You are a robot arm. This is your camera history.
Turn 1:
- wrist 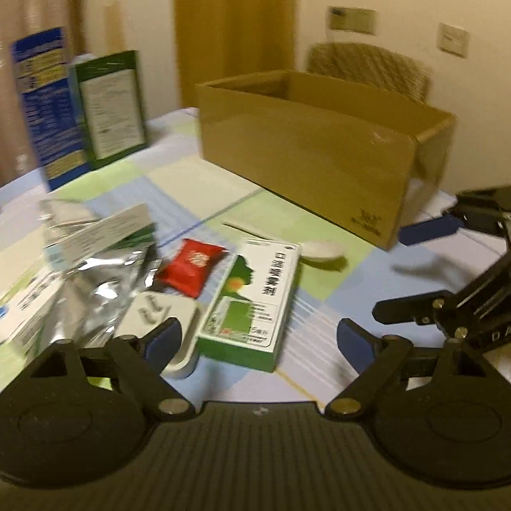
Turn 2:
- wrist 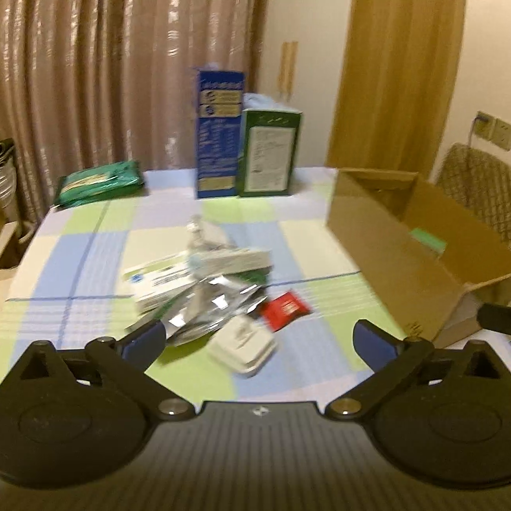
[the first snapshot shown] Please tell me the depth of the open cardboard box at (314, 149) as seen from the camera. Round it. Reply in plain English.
30 centimetres.
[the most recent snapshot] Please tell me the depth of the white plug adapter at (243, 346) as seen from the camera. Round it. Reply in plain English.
Roughly 31 centimetres from the viewpoint.
